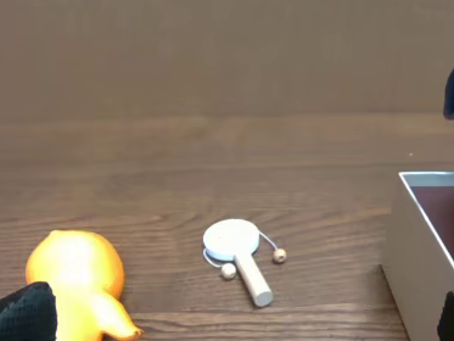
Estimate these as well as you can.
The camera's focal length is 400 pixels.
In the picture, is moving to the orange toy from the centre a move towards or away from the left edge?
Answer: towards
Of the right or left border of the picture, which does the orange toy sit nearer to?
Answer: left
